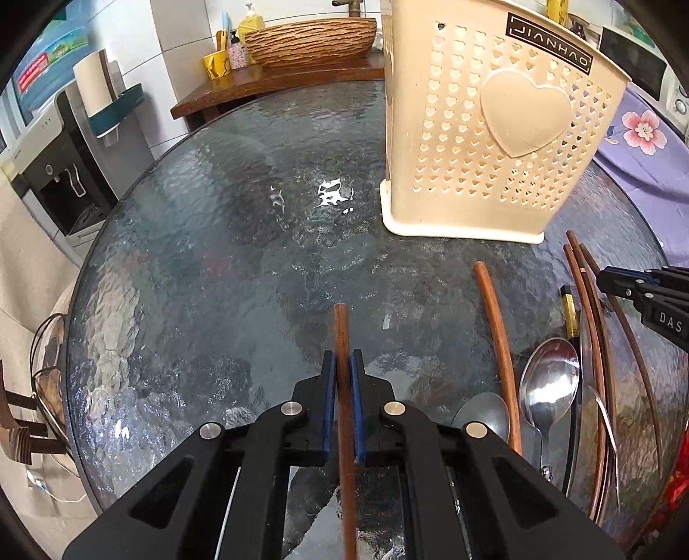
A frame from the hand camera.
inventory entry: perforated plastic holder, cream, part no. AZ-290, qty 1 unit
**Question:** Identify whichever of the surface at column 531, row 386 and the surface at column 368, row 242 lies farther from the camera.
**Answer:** surface at column 368, row 242

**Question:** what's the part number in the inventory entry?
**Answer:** the part number is AZ-290.

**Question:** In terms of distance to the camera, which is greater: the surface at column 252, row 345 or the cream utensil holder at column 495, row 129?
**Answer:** surface at column 252, row 345

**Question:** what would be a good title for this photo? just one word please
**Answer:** utensils

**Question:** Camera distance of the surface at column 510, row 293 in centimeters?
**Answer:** 14.7

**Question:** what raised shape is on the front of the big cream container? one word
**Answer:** heart

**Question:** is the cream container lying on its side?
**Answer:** no, it's standing upright.

